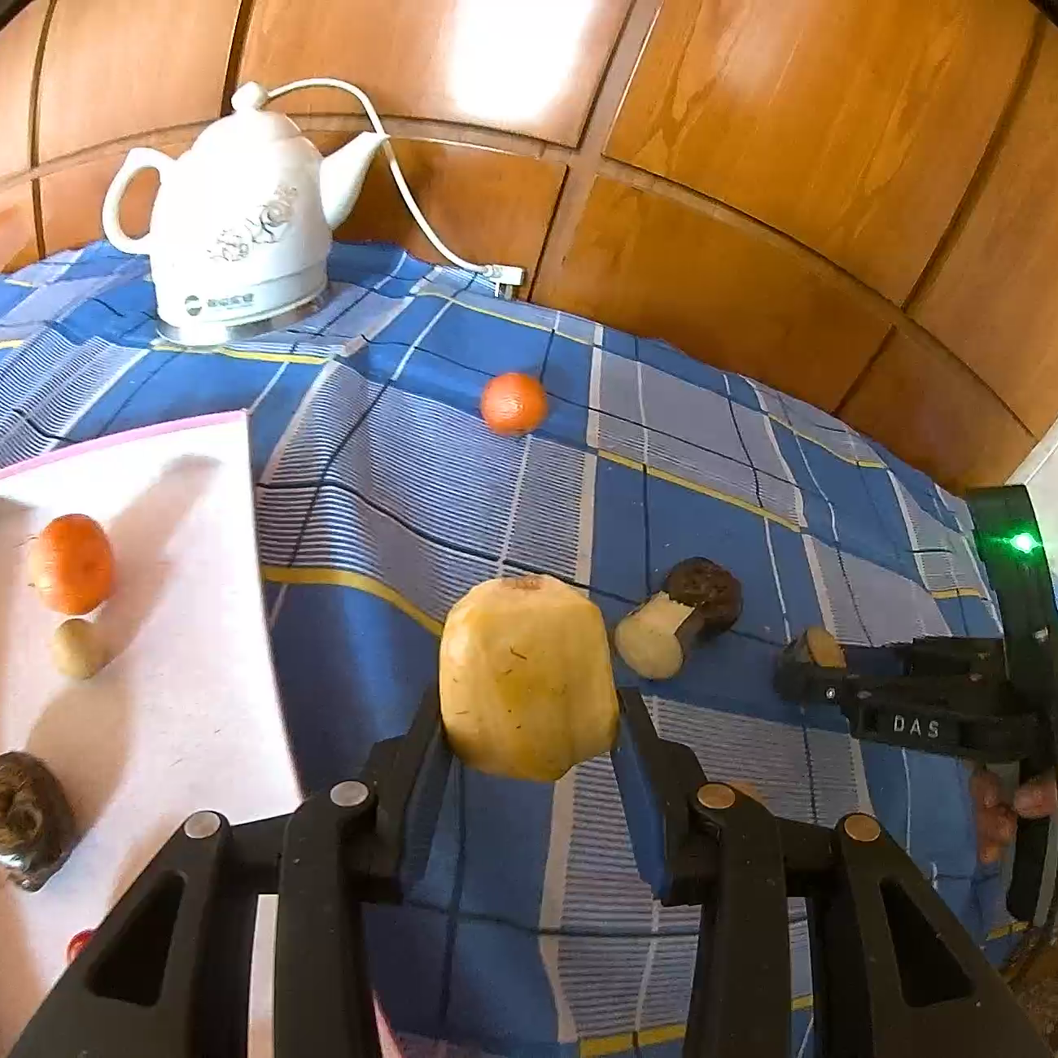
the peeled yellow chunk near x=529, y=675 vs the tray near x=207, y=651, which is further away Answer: tray
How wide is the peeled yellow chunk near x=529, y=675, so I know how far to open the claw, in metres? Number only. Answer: 0.037
